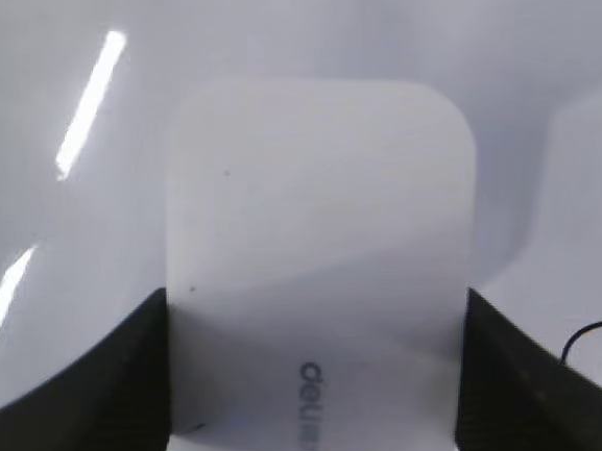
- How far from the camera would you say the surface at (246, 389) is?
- 11 centimeters
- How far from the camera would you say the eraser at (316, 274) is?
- 10 centimeters
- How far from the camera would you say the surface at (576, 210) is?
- 19 centimeters
